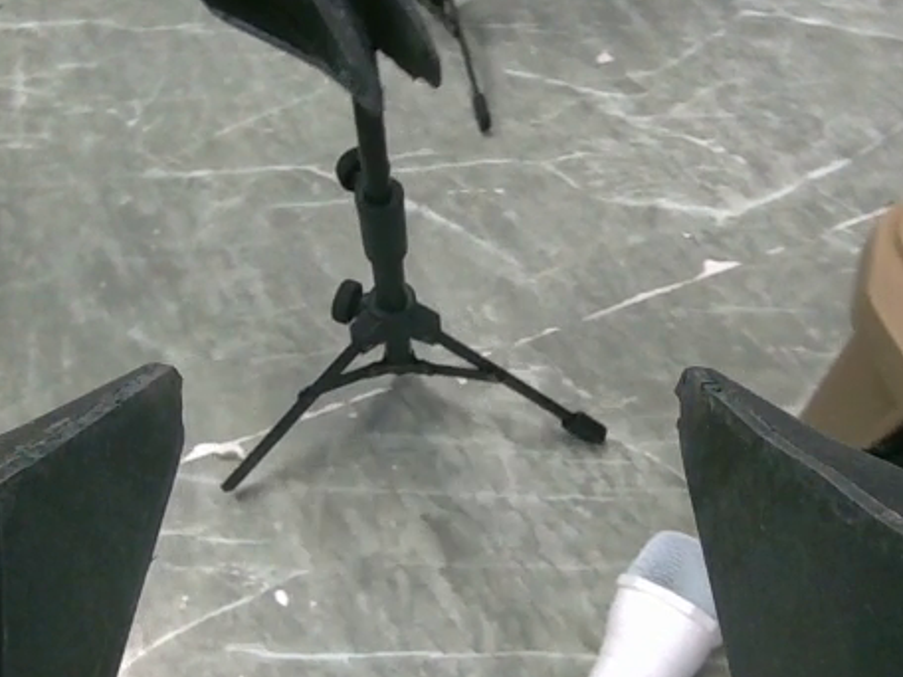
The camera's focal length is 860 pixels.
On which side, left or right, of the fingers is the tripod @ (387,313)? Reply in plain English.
That's left.
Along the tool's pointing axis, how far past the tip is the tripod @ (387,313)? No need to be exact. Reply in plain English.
Around 16 centimeters forward.
